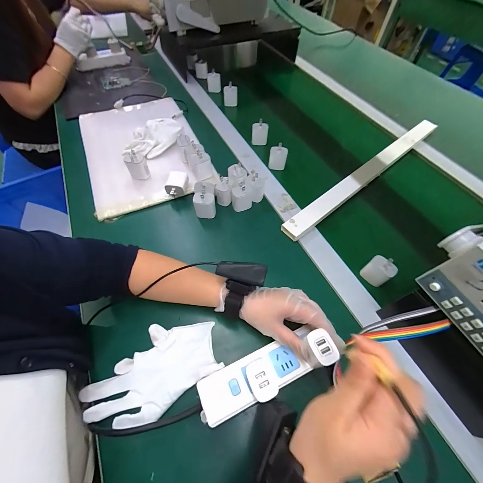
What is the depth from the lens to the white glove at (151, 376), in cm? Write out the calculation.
Edge pixels: (88, 424), (214, 322)
Actual size parallel to the image plane ≈ 22.9 cm
Size in the image = √((214 - 88)² + (424 - 322)²) = 162 px
Focal length ≈ 230 px
Distance from the camera = focal length × actual size / size in the image = 230 × 22.9 / 162 = 32.5 cm
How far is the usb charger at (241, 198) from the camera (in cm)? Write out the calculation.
Edge pixels: (241, 181), (241, 211)
Actual size parallel to the image plane ≈ 6.3 cm
Size in the image = 211 - 181 = 30 px
Distance from the camera = focal length × actual size / size in the image = 230 × 6.3 / 30 = 48.3 cm
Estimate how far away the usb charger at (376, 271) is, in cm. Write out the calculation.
Edge pixels: (367, 282), (391, 259)
Actual size parallel to the image plane ≈ 6.1 cm
Size in the image = √((391 - 367)² + (282 - 259)²) = 33 px
Distance from the camera = focal length × actual size / size in the image = 230 × 6.1 / 33 = 42.5 cm
